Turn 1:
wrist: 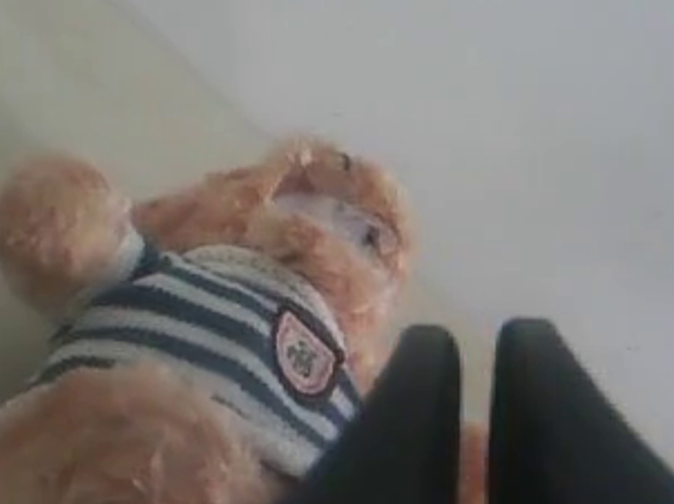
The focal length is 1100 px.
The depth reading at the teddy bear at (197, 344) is 366 mm.
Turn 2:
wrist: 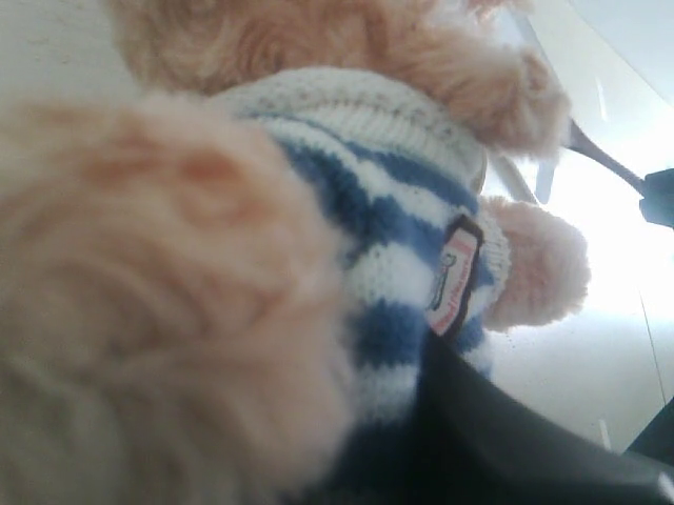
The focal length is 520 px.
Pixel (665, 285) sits 974 mm from the camera.
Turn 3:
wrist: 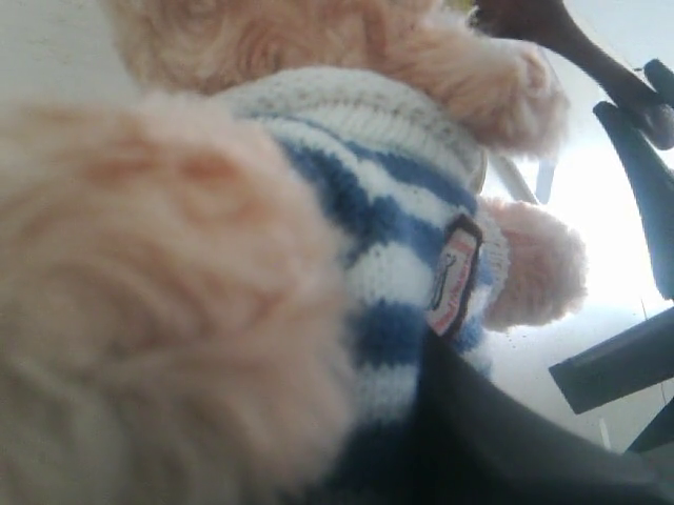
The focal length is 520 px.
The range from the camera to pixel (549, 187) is 665 mm.
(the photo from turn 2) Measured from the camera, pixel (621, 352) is 711 mm away.
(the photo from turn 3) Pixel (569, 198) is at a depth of 712 mm.
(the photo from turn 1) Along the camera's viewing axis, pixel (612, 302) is 746 mm out.
